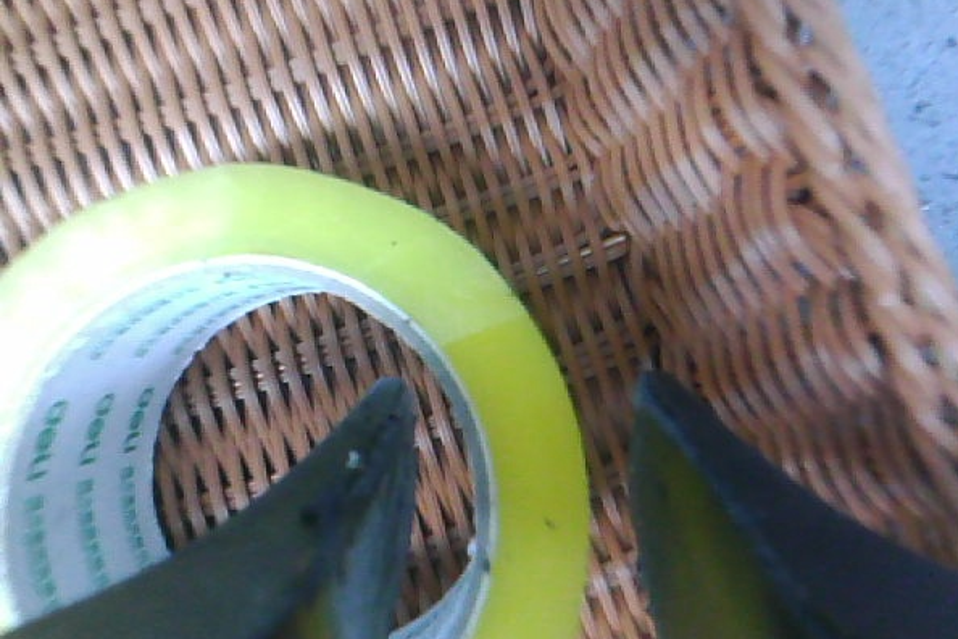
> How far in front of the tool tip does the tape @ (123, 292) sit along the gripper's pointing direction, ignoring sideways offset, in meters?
0.018 m
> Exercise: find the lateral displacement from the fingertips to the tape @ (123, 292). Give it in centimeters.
6.1 cm to the left
